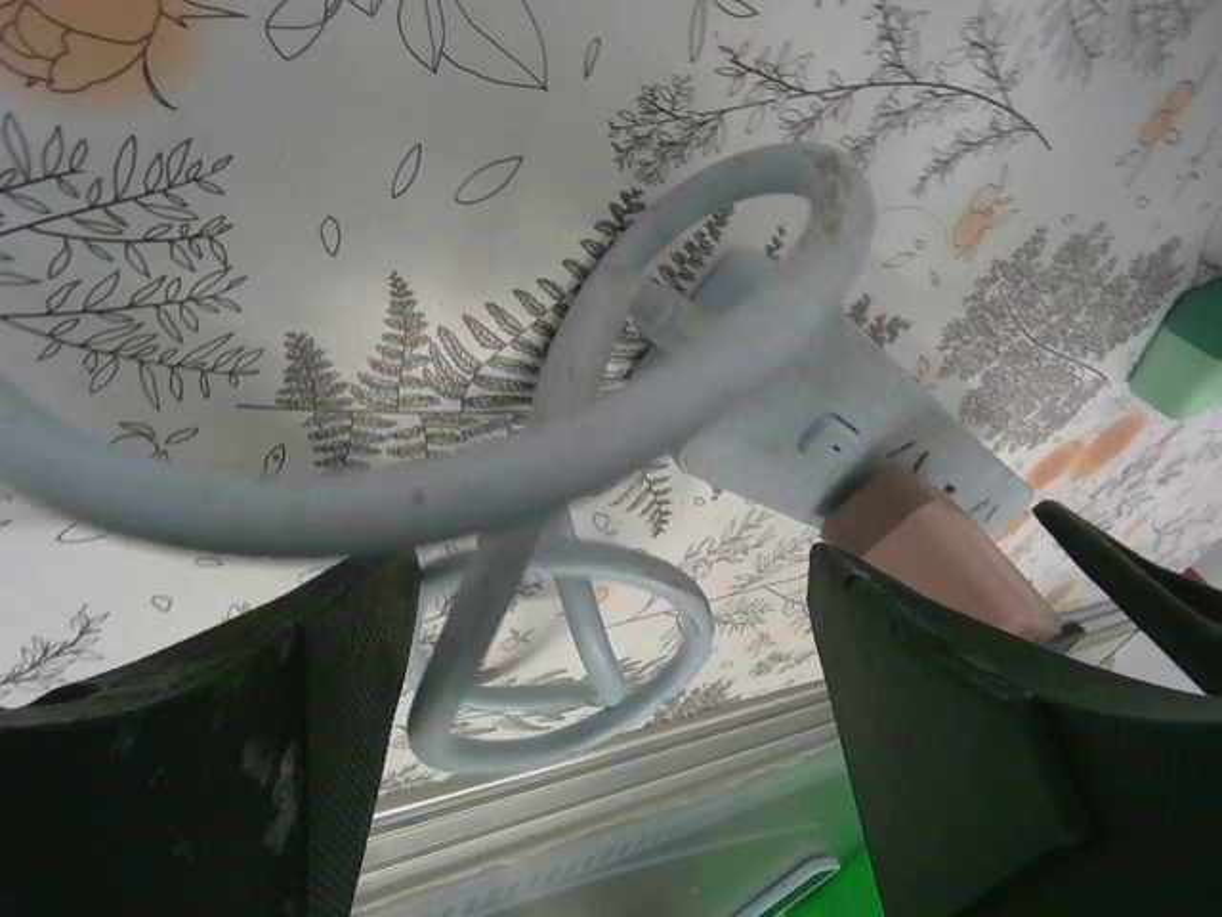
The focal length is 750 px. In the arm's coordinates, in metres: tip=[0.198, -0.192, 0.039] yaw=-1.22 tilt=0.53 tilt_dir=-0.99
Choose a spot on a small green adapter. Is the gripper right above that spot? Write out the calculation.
Small green adapter: at (1177, 377)
Where the gripper would land: (540, 457)
Error right in the image: about 0.249 m
Error up in the image: about -0.057 m (measured in the arm's xy plane; from this camera angle, the point appears above the landing spot)
Image right, in the arm's axes = (cos(yaw), sin(yaw)) = (cos(-1.22), sin(-1.22)) = (0.344, -0.939)
Image up, in the arm's axes = (-sin(yaw), cos(yaw)) = (0.939, 0.344)
Move = error right * image right + error up * image up = 0.249 * (0.344, -0.939) + (-0.057) * (0.939, 0.344) = (0.032, -0.253) m
Target = tip + move = (0.198, -0.192) + (0.032, -0.253) = (0.230, -0.445) m
Distance to move = sqrt(0.032^2 + (-0.253)^2) = 0.255 m
Lined up (within 0.02 m)? 0.255 >= 0.02, so no
